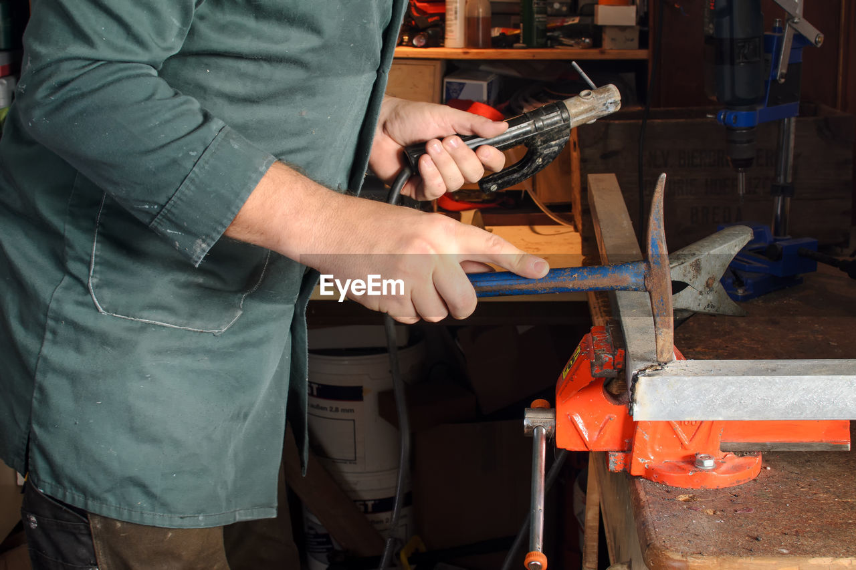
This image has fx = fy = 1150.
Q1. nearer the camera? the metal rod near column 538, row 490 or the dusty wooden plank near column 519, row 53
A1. The metal rod

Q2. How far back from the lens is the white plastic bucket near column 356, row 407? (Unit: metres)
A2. 1.734 metres

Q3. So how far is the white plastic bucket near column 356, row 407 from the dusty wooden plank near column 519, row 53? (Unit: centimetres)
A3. 65.7 centimetres

